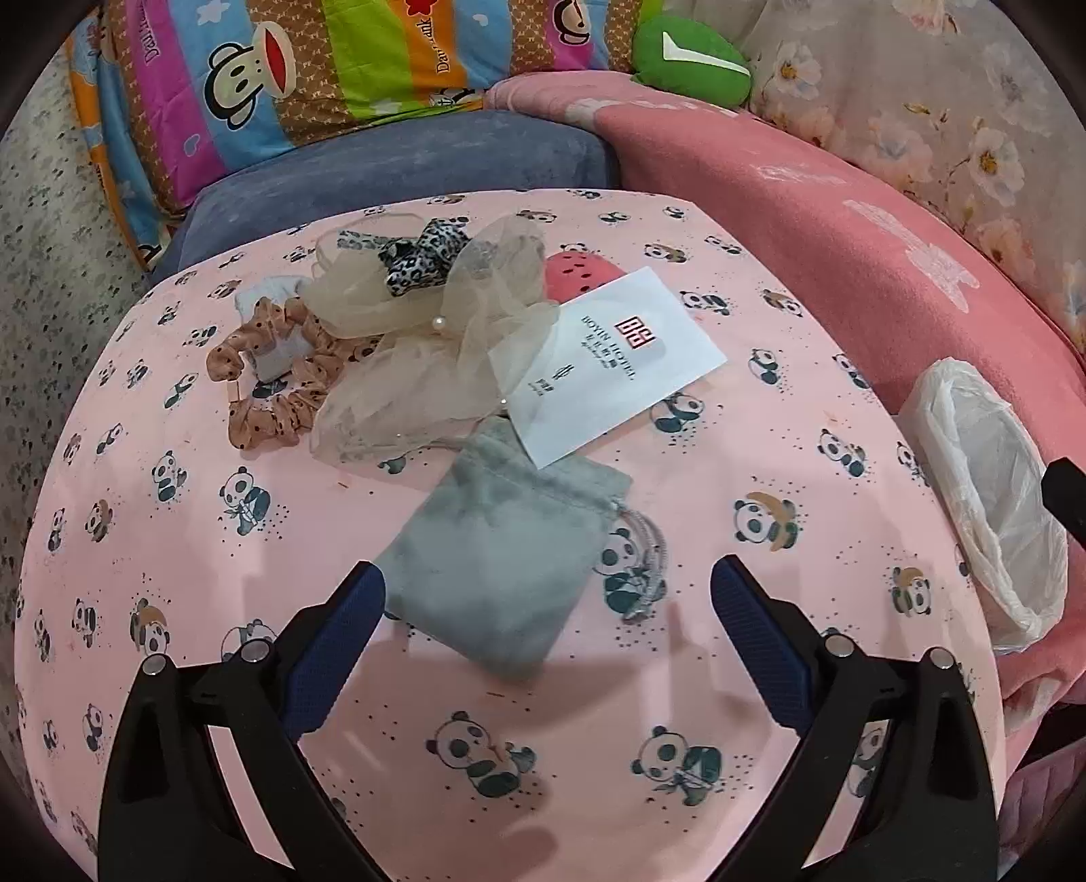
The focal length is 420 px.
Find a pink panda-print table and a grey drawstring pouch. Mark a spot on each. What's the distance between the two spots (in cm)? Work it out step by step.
Pink panda-print table: at (781, 435), depth: about 20.0 cm
Grey drawstring pouch: at (503, 550), depth: about 15.7 cm
Difference in the image plane: about 15.1 cm
Depth difference = 20.0 - 15.7 = 4.3 cm
Total distance = sqrt(difference in the image plane^2 + depth difference^2) = sqrt(15.1^2 + 4.3^2) = 15.7 cm
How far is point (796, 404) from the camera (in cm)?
21.5
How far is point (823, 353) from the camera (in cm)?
24.7
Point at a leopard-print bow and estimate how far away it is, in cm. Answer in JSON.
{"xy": [418, 255], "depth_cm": 15.4}
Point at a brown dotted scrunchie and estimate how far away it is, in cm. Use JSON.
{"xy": [272, 380], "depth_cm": 20.7}
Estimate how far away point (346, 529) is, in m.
0.161
